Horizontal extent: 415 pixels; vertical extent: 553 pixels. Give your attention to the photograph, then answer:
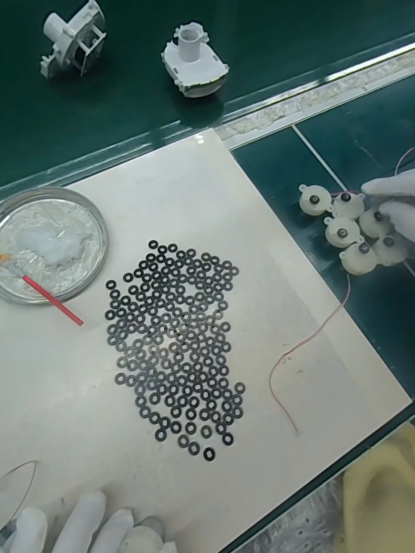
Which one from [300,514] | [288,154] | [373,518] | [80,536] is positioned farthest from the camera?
[288,154]

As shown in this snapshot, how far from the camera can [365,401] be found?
274 millimetres

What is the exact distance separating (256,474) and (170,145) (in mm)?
367

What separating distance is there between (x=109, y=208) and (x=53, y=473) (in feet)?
0.839

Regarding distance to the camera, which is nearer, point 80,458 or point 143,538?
point 143,538

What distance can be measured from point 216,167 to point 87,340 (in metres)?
0.246

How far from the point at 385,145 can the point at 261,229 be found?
216 millimetres

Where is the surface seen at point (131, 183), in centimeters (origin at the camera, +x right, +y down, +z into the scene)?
(-9.0, -11.0, 33.9)

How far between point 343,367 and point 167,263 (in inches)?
8.14

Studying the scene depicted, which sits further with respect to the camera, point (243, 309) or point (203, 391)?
point (243, 309)

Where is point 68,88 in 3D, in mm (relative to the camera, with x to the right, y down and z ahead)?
(-206, -278, 421)

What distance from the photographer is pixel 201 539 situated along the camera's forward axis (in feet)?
0.755

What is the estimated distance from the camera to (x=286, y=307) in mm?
300

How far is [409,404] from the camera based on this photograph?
27.5 cm

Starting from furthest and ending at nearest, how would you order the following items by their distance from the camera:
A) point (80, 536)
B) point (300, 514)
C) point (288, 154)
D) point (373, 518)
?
point (288, 154)
point (300, 514)
point (373, 518)
point (80, 536)

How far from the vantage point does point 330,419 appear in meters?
0.264

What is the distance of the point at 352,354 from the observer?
0.286 meters

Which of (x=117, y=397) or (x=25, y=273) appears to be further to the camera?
(x=25, y=273)

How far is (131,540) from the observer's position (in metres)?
0.204

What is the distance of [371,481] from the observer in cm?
27.7

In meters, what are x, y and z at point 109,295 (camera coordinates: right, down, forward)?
(-0.101, 0.019, 0.293)

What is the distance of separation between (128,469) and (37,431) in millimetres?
88

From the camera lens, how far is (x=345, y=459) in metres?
0.255
